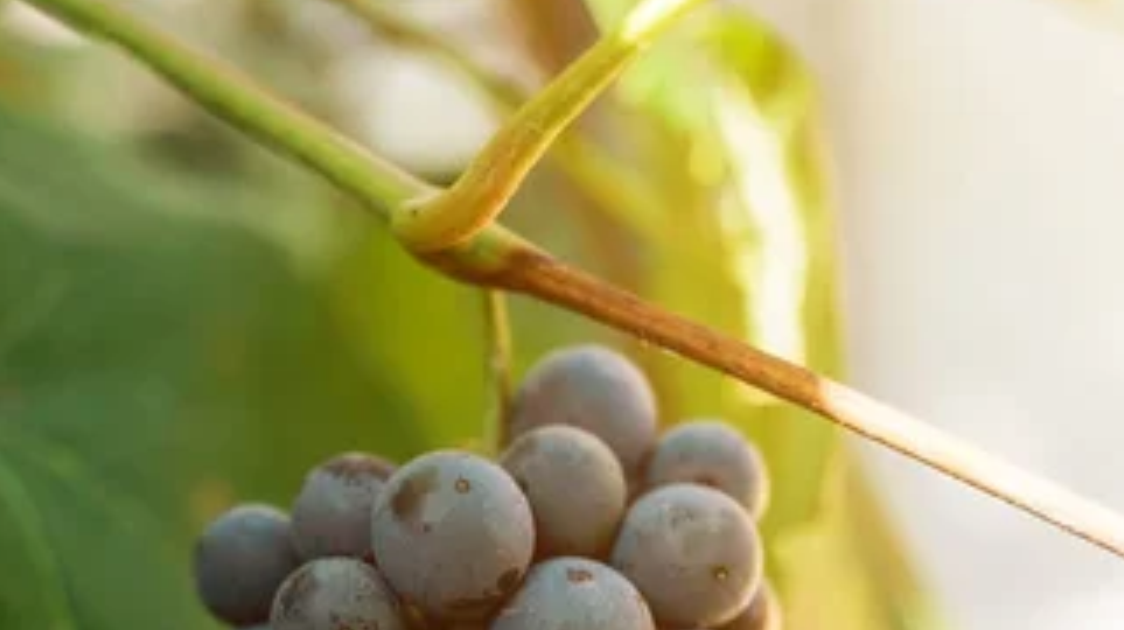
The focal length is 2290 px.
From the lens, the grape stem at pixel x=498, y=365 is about 23.3cm away.
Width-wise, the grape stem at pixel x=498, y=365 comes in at 0.3cm.
